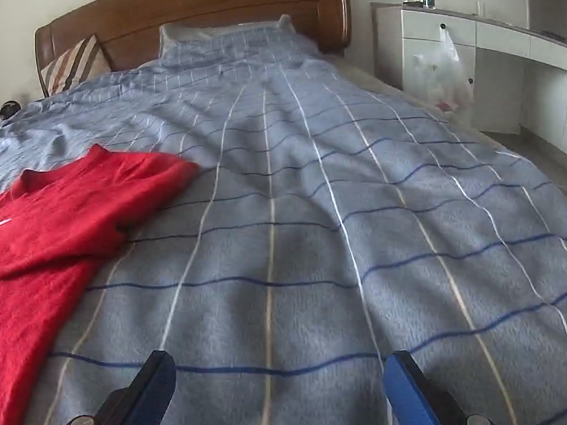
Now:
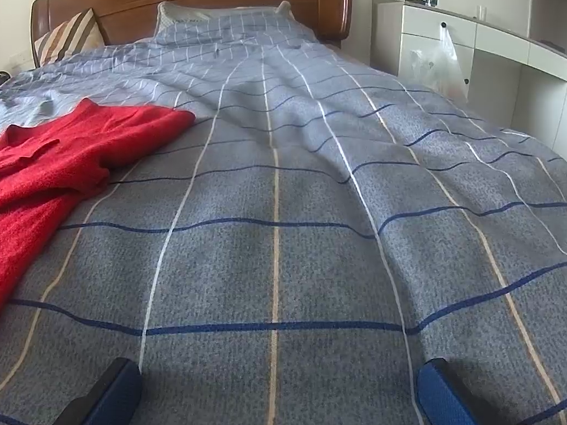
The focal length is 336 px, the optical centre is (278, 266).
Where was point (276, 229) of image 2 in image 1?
[269, 289]
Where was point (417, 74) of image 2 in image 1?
[421, 77]
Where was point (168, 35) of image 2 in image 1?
[172, 57]
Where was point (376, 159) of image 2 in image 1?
[364, 207]
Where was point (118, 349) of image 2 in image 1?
hidden
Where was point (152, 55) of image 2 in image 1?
[158, 81]
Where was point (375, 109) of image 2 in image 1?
[368, 145]
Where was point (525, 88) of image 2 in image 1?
[530, 80]
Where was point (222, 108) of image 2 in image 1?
[225, 152]
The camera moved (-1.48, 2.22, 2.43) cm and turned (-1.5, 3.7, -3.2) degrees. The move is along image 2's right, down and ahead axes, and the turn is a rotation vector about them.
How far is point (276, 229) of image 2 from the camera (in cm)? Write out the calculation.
In image 1: (269, 289)
Lens distortion: small
Without the rotation = (269, 289) rotated by (1.5, -3.7, 3.2) degrees = (246, 279)
Shift in y = 279 - 229 = 50 px
Pixels from centre = 279 - 266 = 13 px
Depth = (focal length × move down - pixels from centre × move ahead) / shift = (336 × 2.22 - 13 × 2.43) / 50 = (745.92 - 31.59) / 50 = 714.33 / 50 = 14.3 cm
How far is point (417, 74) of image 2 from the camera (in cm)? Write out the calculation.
In image 1: (421, 77)
Lens distortion: too large to triangulate
Depth by eye ≈ 129.3 cm
